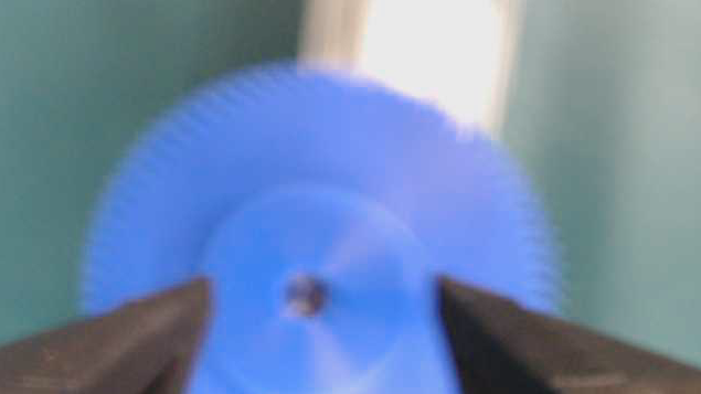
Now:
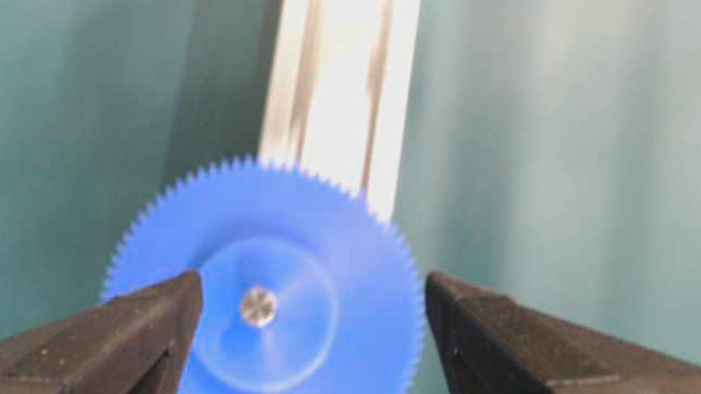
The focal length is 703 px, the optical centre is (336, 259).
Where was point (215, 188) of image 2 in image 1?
[235, 116]
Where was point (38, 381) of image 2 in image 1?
on the gripper
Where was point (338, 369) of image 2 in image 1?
[413, 361]
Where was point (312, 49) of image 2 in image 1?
out of view
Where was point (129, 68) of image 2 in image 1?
out of view
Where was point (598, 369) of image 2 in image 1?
on the gripper
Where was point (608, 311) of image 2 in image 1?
out of view
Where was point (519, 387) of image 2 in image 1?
on the gripper
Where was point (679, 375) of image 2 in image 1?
on the gripper
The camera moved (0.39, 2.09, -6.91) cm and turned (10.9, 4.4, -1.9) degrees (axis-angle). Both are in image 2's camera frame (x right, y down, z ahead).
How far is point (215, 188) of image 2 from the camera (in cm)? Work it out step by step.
Same point in image 1: (235, 116)
Lens distortion: small
With the camera's turn undone = (235, 116) rotated by (-10.9, -4.4, 1.9) degrees = (184, 247)
Disparity in y = 247 − 188 = 59 px
Pixels from centre = 247 − 259 = -12 px
Depth = (focal length × move down − pixels from centre × move ahead) / disparity = (703 × 2.09 − (-12) × (-6.91)) / 59 = (1469.27 − 82.92) / 59 = 1386.35 / 59 = 23.5 cm
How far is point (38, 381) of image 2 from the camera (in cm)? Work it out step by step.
Same point in image 1: it moves with the camera, so can't triangulate
Depth ≈ 9.3 cm
